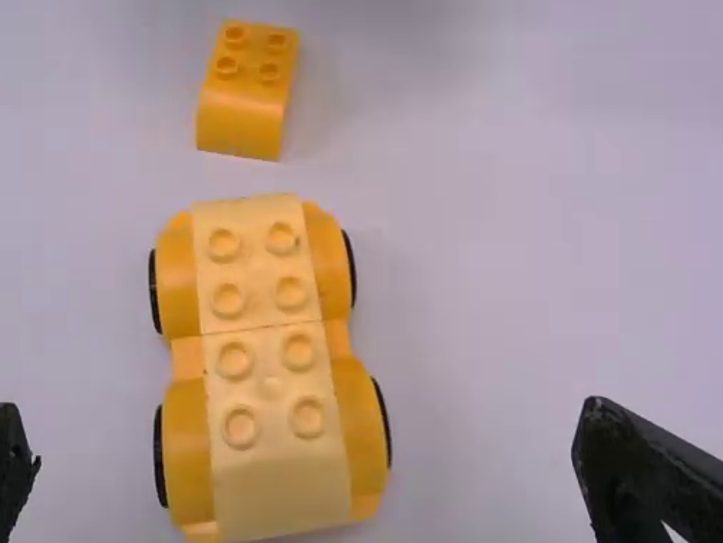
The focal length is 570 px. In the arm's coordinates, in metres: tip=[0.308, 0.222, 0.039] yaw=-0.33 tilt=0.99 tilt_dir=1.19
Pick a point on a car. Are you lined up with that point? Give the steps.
Car: at (268, 369)
Spot straight below the gripper: (288, 470)
Error right in the image ≈ -0.006 m
Error up in the image ≈ 0.022 m
Image right, in the arm's axes = (cos(yaw), sin(yaw)) = (cos(-0.33), sin(-0.33)) = (0.946, -0.324)
Image up, in the arm's axes = (-sin(yaw), cos(yaw)) = (0.324, 0.946)
Move = error right * image right + error up * image up = -0.006 * (0.946, -0.324) + 0.022 * (0.324, 0.946) = (0.001, 0.023) m
Target = tip + move = (0.308, 0.222) + (0.001, 0.023) = (0.309, 0.245) m
Length of the move = sqrt(0.001^2 + 0.023^2) = 0.023 m
Lined up (within 0.02 m)? 0.023 >= 0.02, so no
